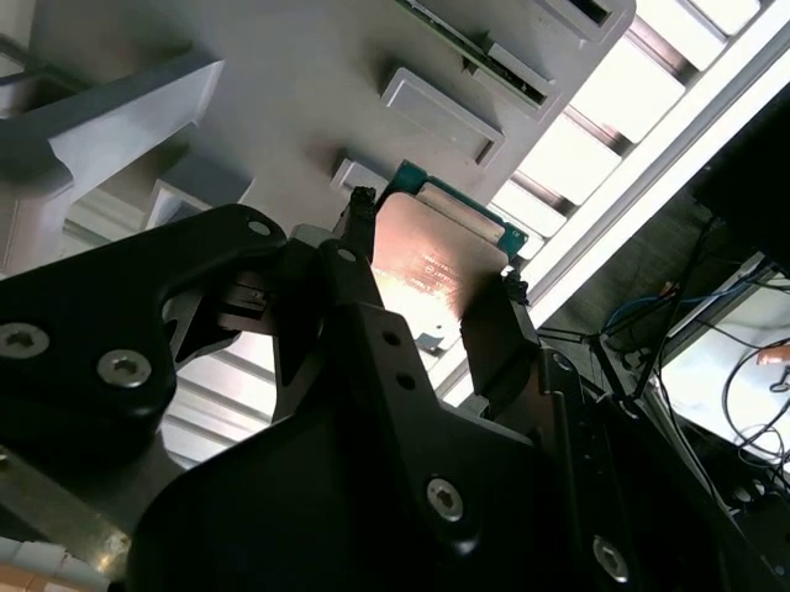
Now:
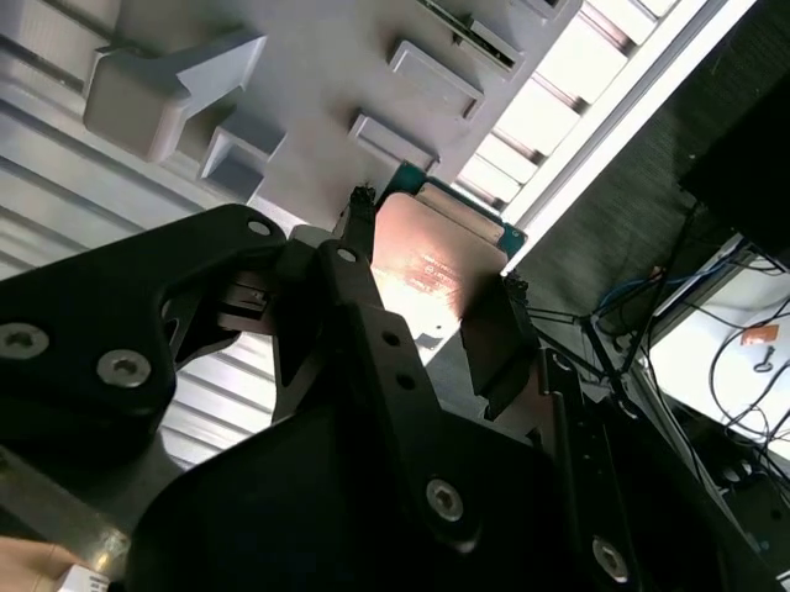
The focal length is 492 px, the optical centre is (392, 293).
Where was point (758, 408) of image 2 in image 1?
[773, 429]
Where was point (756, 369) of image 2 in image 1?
[772, 389]
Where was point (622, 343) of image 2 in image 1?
[631, 361]
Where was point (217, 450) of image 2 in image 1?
hidden
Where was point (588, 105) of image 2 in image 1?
[631, 145]
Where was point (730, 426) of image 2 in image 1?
[743, 446]
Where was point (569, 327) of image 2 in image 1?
[577, 346]
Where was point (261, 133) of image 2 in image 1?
[220, 180]
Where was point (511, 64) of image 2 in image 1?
[540, 99]
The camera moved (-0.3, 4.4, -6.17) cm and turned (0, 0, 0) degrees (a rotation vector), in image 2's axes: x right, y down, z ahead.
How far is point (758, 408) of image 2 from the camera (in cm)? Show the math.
Match in image 1: (773, 429)
Lens distortion: small
Corrected for the turn = (773, 429) rotated by (0, 0, 0) degrees = (773, 429)
Shift in y = 429 - 408 = 21 px
Pixels from centre = 429 - 293 = 136 px
Depth = (focal length * move down - pixels from centre * move ahead) / shift = (492 * 4.4 - 136 * (-6.17)) / 21 = (2164.8 - (-839.12)) / 21 = 3003.92 / 21 = 143.0 cm
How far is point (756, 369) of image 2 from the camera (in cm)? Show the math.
Match in image 1: (772, 389)
Lens distortion: small
Corrected for the turn = (772, 389) rotated by (0, 0, 0) degrees = (772, 389)
Shift in y = 389 - 369 = 20 px
Pixels from centre = 389 - 293 = 96 px
Depth = (focal length * move down - pixels from centre * move ahead) / shift = (492 * 4.4 - 96 * (-6.17)) / 20 = (2164.8 - (-592.32)) / 20 = 2757.12 / 20 = 137.9 cm
